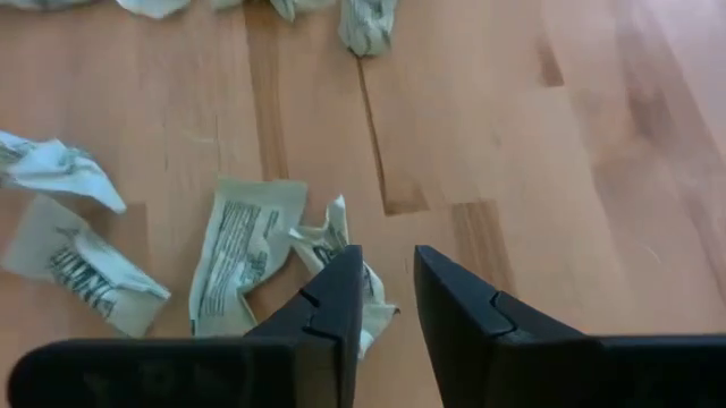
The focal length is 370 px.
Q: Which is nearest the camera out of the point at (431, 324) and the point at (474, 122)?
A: Closer: the point at (431, 324)
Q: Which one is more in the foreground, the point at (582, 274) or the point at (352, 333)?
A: The point at (352, 333) is closer to the camera.
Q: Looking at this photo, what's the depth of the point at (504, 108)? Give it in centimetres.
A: I'd estimate 15.4cm.
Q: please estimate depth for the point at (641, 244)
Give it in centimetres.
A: I'd estimate 14.5cm.
